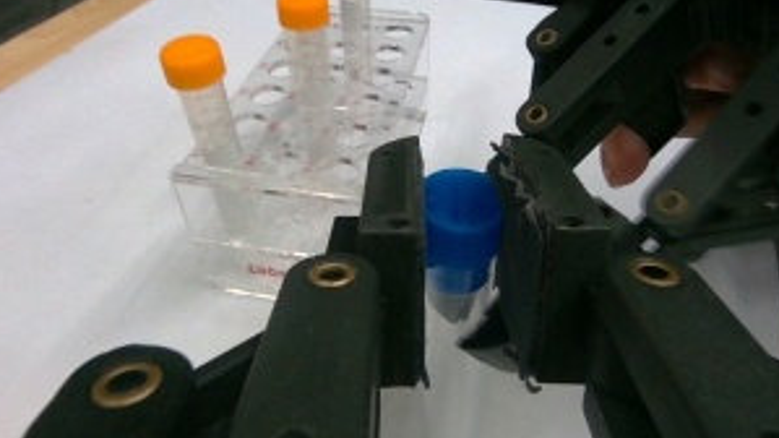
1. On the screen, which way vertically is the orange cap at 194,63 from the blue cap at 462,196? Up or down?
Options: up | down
up
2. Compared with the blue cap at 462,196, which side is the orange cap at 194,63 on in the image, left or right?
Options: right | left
left
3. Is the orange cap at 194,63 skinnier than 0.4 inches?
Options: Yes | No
No
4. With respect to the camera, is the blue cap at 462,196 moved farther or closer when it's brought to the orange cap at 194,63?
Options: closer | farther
farther
